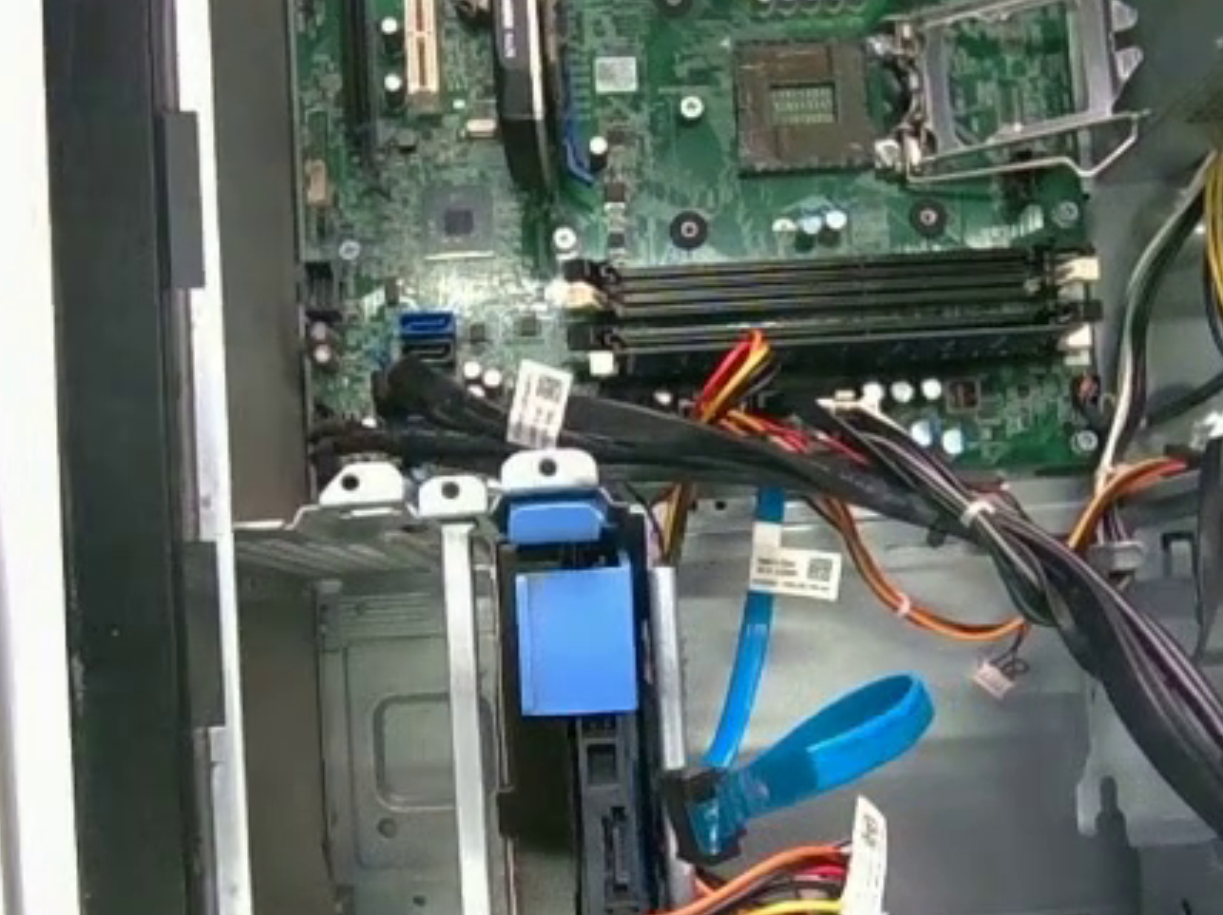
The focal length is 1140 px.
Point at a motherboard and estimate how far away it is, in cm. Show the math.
Pixel: (617, 135)
Edge pixels: (300, 183), (1084, 183)
Size in the image = 1084 - 300 = 784 px
Physical size: about 24.4 cm
Distance from the camera = focal length * physical size / size in the image = 1140 * 24.4 / 784 = 35.5 cm
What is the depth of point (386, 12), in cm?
35.0
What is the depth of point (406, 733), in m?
0.36
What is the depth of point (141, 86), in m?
0.19
